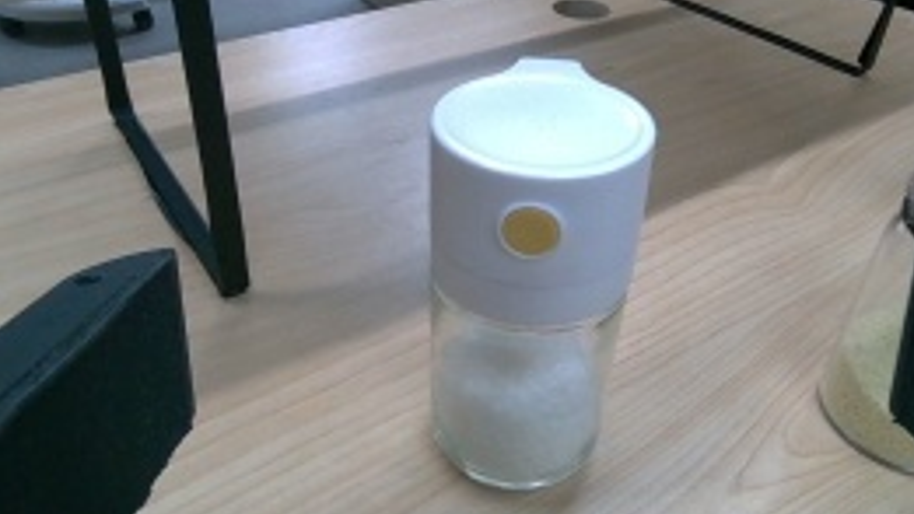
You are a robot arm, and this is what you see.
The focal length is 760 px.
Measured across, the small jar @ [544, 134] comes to 6.4 centimetres.
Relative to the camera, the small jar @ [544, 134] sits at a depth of 22.7 centimetres.
